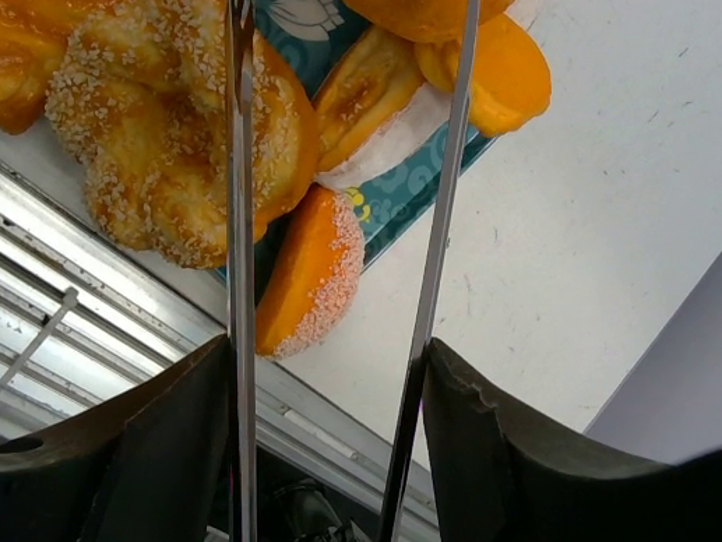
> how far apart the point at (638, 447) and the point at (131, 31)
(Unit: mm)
About 572 millimetres
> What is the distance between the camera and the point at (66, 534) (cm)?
About 5.9 centimetres
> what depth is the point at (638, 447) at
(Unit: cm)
About 55.3 centimetres
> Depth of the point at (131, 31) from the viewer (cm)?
About 22.8 centimetres
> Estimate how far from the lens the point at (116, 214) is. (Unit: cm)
About 25.2 centimetres
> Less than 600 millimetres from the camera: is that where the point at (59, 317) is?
Yes
